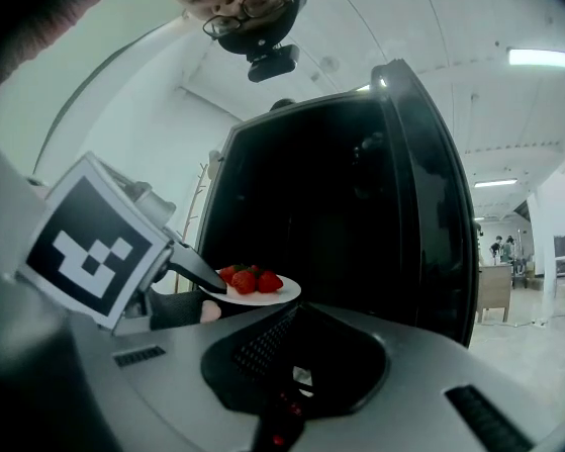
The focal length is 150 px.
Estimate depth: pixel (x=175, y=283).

139.6 centimeters.

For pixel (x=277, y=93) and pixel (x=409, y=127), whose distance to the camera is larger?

Pixel (x=277, y=93).

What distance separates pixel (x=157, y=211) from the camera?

11.3 centimeters.

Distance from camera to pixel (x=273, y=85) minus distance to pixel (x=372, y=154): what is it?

133.1 centimeters.

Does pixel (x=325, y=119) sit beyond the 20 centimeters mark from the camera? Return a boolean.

True

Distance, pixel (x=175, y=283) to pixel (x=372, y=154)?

187.7 centimeters.

